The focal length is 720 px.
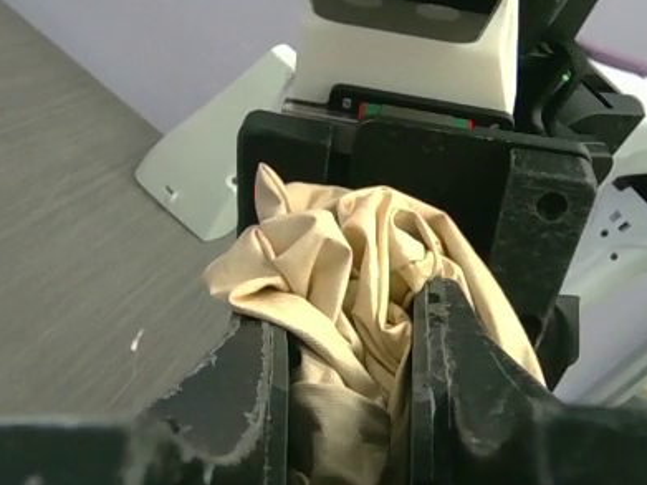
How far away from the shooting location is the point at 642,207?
1.604 ft

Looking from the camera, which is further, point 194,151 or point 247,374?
point 194,151

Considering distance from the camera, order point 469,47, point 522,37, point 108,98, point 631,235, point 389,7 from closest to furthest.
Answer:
point 389,7 → point 469,47 → point 522,37 → point 631,235 → point 108,98

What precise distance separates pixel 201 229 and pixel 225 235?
0.04 m

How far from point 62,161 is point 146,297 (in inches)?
6.59

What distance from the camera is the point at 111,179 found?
0.72 metres

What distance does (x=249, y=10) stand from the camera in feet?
2.63

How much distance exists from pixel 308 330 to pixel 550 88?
189 mm

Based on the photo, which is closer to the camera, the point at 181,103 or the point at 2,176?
the point at 2,176

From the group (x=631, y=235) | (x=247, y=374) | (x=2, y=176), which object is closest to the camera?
(x=247, y=374)

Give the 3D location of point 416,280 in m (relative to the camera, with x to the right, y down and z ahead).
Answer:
(0.017, 0.007, 0.132)

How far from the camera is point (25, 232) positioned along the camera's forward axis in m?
0.61

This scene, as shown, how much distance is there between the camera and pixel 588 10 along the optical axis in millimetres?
259

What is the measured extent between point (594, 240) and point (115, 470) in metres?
0.51

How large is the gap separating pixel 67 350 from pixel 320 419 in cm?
47.9

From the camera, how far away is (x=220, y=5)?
2.650ft

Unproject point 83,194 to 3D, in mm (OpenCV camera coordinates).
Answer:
(-221, -46, 682)

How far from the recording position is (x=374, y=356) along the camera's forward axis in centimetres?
12.0

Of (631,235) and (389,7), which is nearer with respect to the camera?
(389,7)

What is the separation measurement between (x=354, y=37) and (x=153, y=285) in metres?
0.51

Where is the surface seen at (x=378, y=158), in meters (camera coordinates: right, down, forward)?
(0.014, -0.021, 0.177)

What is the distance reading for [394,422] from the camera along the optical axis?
0.11 meters

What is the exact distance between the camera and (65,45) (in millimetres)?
882
